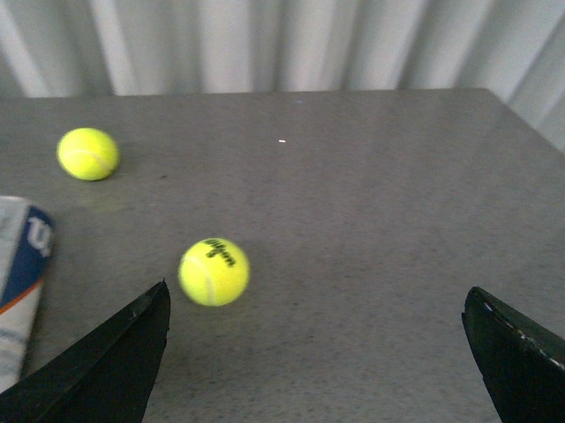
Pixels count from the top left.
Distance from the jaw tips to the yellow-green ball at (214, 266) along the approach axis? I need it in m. about 0.169 meters
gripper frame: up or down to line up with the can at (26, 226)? down
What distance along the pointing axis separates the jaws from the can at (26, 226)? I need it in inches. about 8.3 inches
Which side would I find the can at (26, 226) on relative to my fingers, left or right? left
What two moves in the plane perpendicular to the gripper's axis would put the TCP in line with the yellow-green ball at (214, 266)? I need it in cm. 6.8 centimeters to the left, then 12.4 centimeters down
